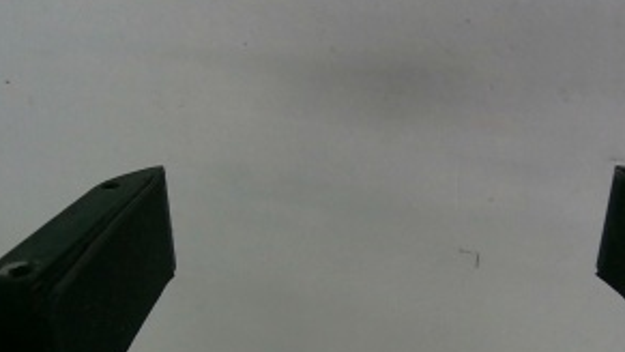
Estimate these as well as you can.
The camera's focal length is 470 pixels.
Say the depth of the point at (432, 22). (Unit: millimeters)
around 137 millimeters

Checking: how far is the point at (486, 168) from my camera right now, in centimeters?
around 14.5 centimeters

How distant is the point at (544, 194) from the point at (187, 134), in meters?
around 0.123 meters

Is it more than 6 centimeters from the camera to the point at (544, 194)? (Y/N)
Y

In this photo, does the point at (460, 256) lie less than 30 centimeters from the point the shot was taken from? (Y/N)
Y

